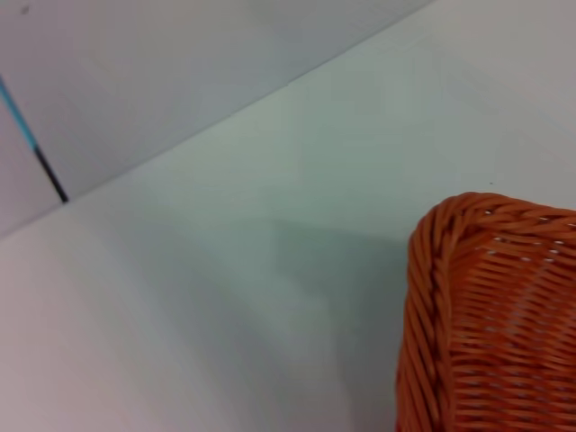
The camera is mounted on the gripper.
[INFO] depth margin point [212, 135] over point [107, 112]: 0.064 metres
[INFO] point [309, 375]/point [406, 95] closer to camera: point [309, 375]
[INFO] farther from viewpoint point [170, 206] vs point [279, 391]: point [170, 206]
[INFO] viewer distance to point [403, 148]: 0.382 metres
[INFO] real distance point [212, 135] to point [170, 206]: 0.063 metres
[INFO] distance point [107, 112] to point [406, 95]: 0.214 metres
